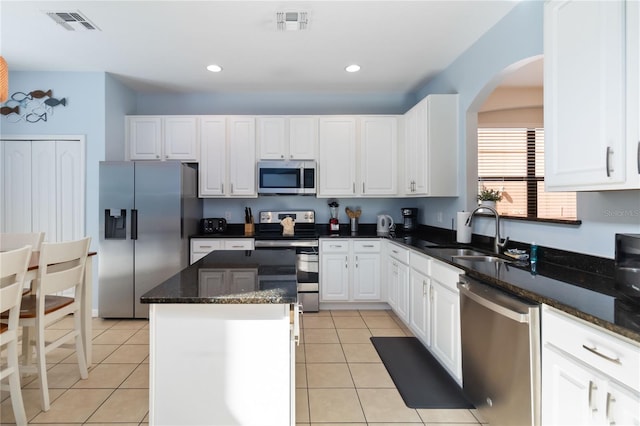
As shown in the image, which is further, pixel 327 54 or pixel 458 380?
pixel 327 54

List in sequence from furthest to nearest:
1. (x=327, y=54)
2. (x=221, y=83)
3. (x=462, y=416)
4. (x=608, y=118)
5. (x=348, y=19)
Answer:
(x=221, y=83), (x=327, y=54), (x=348, y=19), (x=462, y=416), (x=608, y=118)

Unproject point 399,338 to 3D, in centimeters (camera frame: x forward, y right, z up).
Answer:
(322, 76, -119)

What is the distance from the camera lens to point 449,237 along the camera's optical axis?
3.53 m

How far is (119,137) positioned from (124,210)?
999 millimetres

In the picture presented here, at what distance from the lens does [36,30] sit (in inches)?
114

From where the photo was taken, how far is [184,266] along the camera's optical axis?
148 inches

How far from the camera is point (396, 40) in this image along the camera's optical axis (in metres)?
3.03

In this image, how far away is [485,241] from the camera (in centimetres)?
291

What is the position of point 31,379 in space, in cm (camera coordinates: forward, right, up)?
(244, -208, -120)

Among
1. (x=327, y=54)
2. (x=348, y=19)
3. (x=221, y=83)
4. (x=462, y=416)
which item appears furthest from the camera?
(x=221, y=83)

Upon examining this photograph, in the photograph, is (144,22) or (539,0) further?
(144,22)

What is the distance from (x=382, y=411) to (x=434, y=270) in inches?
41.1

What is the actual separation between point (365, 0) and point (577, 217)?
201cm

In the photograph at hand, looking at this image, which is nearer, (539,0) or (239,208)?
(539,0)

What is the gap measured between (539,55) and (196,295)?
8.49 feet

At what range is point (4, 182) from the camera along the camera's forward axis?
3779mm

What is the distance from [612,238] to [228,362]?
80.4 inches

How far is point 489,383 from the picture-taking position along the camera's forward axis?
5.91 ft

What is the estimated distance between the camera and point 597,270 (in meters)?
1.85

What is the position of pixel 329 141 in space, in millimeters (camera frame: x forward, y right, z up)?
(4219, 118, 891)

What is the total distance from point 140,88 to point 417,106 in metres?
3.43

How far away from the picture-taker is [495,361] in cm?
174
